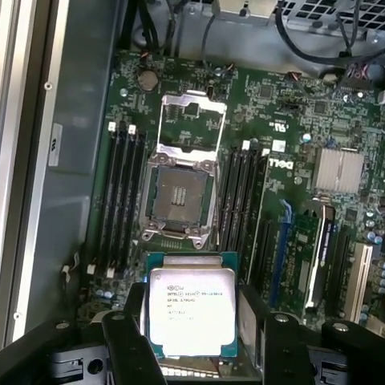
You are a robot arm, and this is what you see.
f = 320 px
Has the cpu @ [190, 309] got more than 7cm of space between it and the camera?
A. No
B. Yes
B
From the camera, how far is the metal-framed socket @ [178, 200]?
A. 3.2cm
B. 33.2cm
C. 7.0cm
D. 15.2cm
B
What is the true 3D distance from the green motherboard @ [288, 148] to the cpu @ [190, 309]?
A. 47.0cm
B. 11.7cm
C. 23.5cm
C
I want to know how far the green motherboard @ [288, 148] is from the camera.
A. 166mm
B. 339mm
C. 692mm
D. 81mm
B
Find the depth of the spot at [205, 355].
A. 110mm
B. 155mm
B
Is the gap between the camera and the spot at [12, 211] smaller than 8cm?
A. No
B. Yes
A
